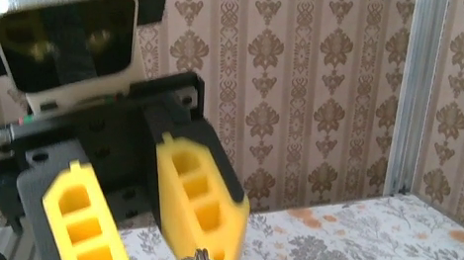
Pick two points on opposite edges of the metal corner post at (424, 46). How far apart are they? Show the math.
Physical size ≈ 5.5 cm
Edge pixels: (409, 44), (439, 49)
Size in pixels = √((439 - 409)² + (49 - 44)²) = 30 px
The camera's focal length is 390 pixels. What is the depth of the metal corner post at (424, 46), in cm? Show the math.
Distance = focal length × physical size / size in pixels = 390 × 5.5 / 30 = 71.5 cm
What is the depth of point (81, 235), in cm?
13.1
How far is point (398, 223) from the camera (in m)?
0.680
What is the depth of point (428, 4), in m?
0.722
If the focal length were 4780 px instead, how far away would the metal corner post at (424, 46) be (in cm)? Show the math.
Distance = focal length × physical size / size in pixels = 4780 × 5.5 / 30 = 876.3 cm
